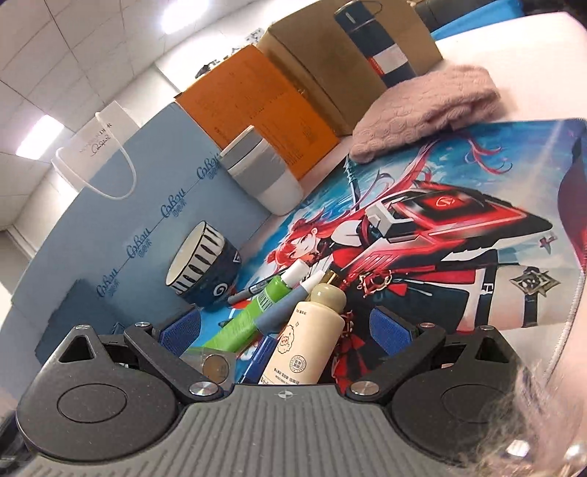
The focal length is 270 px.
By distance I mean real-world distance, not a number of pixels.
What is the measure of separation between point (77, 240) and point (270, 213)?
0.344 meters

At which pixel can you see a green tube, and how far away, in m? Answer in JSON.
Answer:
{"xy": [257, 312], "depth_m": 0.251}

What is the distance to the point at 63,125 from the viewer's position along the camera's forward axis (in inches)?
93.70

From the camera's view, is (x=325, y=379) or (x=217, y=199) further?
(x=217, y=199)

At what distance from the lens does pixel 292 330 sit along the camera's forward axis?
0.608 ft

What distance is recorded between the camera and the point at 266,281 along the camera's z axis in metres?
0.313

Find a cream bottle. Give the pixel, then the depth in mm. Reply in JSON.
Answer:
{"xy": [308, 345], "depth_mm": 172}

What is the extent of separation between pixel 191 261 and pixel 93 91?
363.1cm

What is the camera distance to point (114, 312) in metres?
0.383

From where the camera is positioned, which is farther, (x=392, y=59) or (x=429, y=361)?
(x=392, y=59)

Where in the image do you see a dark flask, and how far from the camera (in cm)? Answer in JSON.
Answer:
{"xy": [378, 48], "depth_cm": 35.6}

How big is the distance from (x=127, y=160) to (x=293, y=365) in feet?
1.279

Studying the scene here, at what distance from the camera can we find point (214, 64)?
10.537 ft

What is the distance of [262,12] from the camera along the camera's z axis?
11.434ft

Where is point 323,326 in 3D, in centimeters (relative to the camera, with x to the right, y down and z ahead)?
(2.7, 5.5, 17.7)

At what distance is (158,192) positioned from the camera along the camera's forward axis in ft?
1.323

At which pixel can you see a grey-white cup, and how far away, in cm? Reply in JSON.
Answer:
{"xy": [264, 176], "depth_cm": 40.9}

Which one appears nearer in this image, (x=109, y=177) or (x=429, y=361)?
(x=429, y=361)

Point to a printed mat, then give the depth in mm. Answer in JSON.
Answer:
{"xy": [459, 228], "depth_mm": 180}

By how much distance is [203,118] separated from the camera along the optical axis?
0.454 m

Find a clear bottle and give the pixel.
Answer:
[213,363]

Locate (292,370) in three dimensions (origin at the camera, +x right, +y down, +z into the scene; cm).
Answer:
(0.6, 8.4, 16.7)

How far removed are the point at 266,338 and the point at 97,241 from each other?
322 mm
